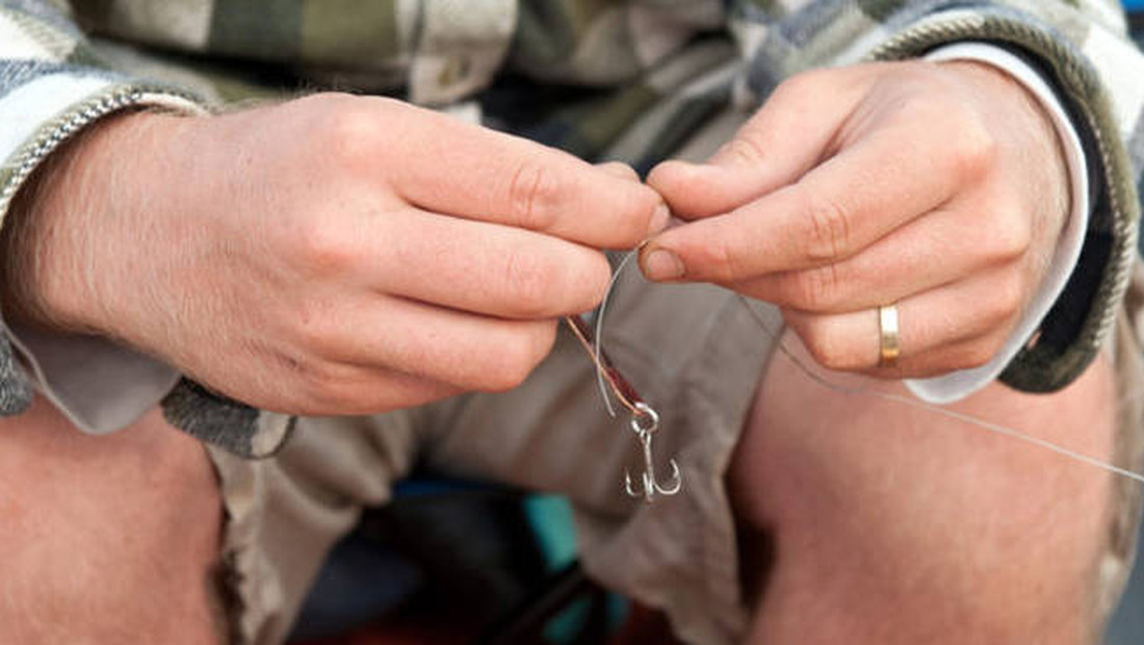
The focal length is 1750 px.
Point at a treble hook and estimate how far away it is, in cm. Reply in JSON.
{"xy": [648, 460], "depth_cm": 54.0}
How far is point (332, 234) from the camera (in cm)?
46.7
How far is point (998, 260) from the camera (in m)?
0.514
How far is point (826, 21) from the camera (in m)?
0.637
